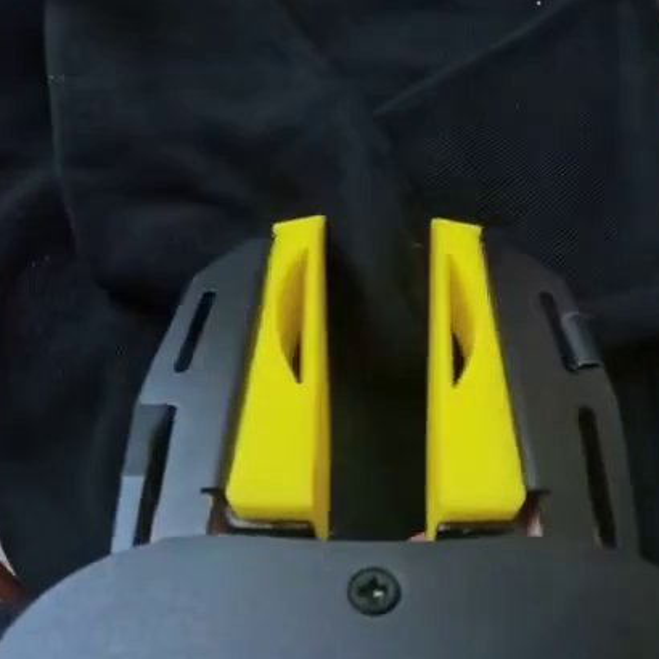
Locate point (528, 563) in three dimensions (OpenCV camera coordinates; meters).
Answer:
(0.024, 0.031, 0.051)

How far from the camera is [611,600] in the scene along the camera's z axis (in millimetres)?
46

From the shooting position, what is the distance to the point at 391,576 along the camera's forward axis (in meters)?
0.052

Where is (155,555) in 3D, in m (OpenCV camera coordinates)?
(-0.024, 0.031, 0.056)

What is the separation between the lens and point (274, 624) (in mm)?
49

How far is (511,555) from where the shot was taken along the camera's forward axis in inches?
2.04

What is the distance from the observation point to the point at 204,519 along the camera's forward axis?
0.065 m

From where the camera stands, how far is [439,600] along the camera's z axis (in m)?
0.049

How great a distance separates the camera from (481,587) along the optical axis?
50 millimetres

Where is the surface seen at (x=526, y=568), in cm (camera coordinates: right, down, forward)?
(2.4, 3.1, 5.0)

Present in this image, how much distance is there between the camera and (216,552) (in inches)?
2.19

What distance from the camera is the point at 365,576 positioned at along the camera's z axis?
0.053 meters
